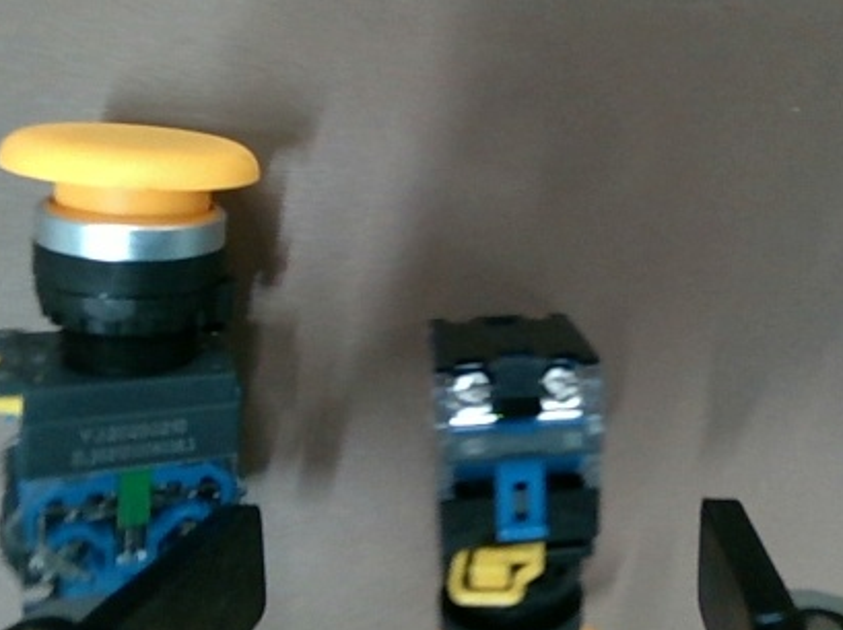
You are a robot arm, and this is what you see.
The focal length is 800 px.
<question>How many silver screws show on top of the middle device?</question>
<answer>There are two silver screws.</answer>
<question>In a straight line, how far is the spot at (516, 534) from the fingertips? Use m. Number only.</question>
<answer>0.032</answer>
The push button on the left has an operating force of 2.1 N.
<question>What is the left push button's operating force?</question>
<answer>The left push button's operating force is 2.1 N.</answer>
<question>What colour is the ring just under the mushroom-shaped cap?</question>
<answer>The ring is silver.</answer>
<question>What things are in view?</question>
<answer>In view are a push button with a wide yellow-orange cap, another black and blue electrical switch part with a yellow piece, and two black gripper fingers, against a plain greyish-brown surface.</answer>
